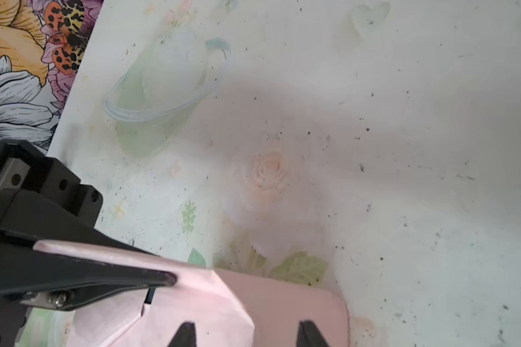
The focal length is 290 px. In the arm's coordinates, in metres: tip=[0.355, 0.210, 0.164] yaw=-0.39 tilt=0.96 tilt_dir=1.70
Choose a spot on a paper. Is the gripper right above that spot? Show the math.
Paper: at (224, 301)
Going straight down, the gripper lands at: (365, 302)
Error right in the picture ≈ -0.028 m
Error up in the picture ≈ 0.007 m
Picture right, in the arm's axes = (cos(yaw), sin(yaw)) = (cos(-0.39), sin(-0.39)) = (0.925, -0.380)
Picture up, in the arm's axes = (-sin(yaw), cos(yaw)) = (0.380, 0.925)
Move = error right · picture right + error up · picture up = -0.028 · (0.925, -0.380) + 0.007 · (0.380, 0.925) = (-0.023, 0.017) m
New position = tip + move = (0.355, 0.210) + (-0.023, 0.017) = (0.332, 0.227) m
Distance to move = √((-0.023)² + 0.017²) = 0.029 m
Lined up (within 0.02 m)? 0.029 ≥ 0.02, so no
